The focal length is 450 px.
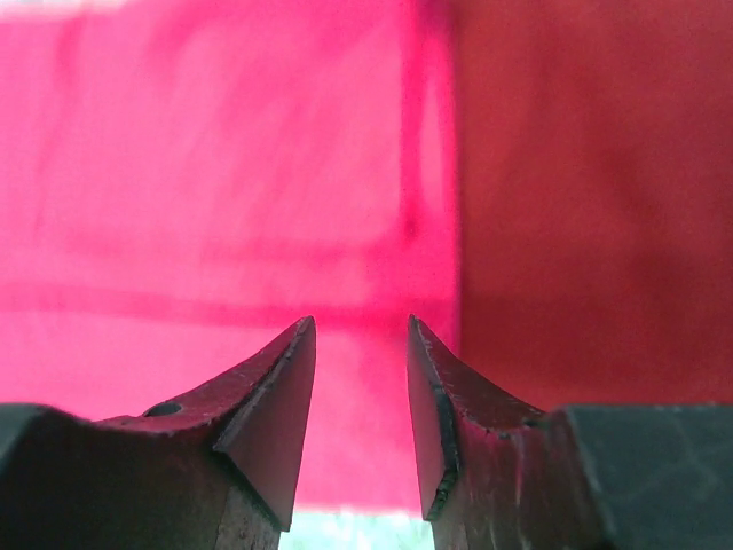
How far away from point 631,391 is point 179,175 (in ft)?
0.66

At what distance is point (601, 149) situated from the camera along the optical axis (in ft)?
0.51

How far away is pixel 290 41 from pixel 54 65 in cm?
12.7

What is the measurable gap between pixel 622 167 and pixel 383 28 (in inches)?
3.81

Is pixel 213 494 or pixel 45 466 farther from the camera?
pixel 213 494

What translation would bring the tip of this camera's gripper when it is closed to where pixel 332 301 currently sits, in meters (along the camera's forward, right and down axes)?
(0.036, -0.012, -0.006)

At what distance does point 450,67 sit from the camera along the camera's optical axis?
159 millimetres

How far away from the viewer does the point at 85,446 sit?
1.55 inches

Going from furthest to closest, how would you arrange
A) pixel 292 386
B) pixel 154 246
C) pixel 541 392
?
1. pixel 154 246
2. pixel 541 392
3. pixel 292 386

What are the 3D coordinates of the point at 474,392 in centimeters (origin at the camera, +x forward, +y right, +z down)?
(8.5, 1.9, 2.3)

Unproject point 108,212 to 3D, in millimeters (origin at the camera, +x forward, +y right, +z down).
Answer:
(212, -127, -28)

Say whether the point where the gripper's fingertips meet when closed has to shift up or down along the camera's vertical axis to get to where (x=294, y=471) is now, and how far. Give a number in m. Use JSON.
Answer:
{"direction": "down", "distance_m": 0.033}

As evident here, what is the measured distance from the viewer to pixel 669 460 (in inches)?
1.23

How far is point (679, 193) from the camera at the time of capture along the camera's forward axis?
154 millimetres

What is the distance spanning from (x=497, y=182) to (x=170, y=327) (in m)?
0.16

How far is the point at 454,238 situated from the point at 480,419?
0.11 m

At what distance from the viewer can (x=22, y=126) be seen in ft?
0.72

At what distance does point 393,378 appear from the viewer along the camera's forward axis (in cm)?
18.8

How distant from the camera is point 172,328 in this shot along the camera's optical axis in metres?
0.21

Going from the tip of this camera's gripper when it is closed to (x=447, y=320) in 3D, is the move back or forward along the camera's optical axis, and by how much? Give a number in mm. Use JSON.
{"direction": "forward", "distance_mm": 27}

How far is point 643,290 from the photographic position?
0.16m

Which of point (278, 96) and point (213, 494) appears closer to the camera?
point (213, 494)

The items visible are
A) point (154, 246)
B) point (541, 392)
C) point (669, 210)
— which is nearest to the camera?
point (669, 210)

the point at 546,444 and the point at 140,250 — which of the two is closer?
the point at 546,444

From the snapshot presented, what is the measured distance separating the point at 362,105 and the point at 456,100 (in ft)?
0.11

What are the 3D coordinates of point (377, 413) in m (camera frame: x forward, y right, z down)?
(0.193, 0.001, 0.060)

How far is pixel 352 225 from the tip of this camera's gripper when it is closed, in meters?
0.05
